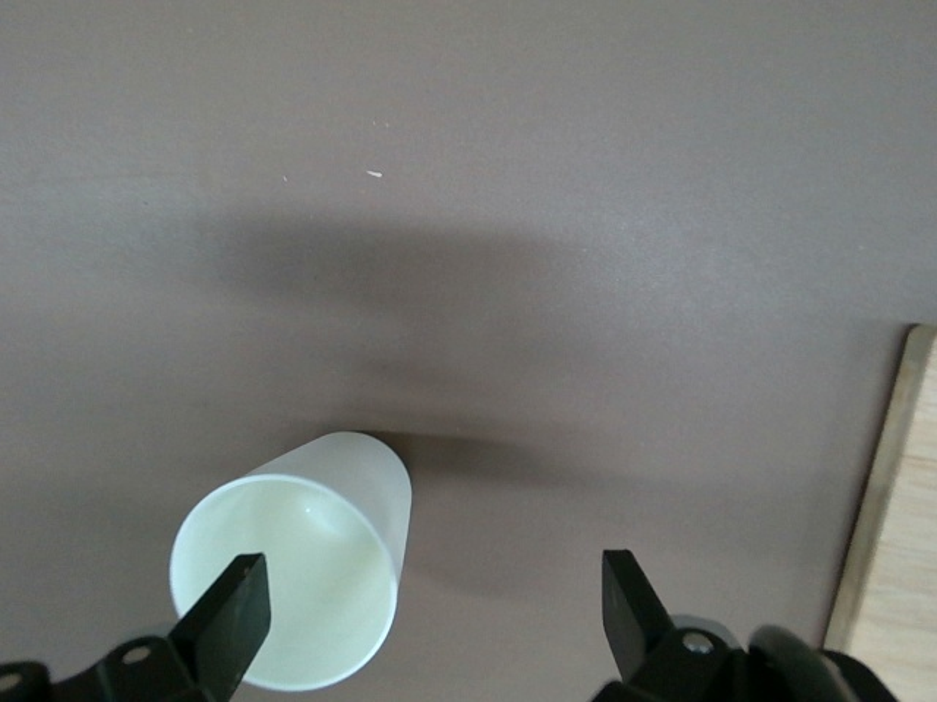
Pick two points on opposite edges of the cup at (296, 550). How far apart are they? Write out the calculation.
True size ≈ 7.5 cm
Edge pixels: (256, 470), (356, 670)
Size in the image = sqrt((356 - 256)^2 + (670 - 470)^2) = 224 px
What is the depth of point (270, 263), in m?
0.247
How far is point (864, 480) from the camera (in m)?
0.239
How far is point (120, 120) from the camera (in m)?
0.242
